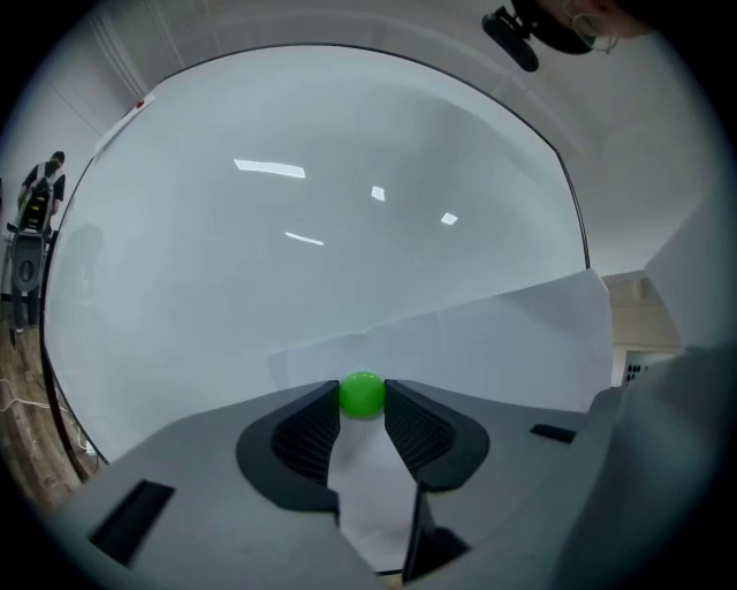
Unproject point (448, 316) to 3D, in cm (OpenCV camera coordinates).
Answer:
(5.8, 1.5, 11.9)

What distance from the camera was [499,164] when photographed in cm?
14.8

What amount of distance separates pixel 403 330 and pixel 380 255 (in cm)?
5.2

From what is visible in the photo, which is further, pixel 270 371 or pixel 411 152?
pixel 411 152

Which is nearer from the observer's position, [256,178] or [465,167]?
[256,178]

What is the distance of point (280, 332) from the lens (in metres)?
0.100

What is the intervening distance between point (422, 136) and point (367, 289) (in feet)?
0.537

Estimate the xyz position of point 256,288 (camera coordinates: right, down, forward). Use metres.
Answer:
(-0.072, -0.004, 0.100)

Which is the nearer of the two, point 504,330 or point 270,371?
point 270,371

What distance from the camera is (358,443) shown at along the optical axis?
0.101m

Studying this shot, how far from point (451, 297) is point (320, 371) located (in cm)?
10.4

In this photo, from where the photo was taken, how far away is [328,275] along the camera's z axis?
4.26 inches

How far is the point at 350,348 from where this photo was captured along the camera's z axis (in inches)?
4.23

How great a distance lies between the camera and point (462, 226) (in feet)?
0.420

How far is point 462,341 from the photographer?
0.119m

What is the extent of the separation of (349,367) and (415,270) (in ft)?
0.257

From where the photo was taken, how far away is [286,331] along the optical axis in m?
0.101
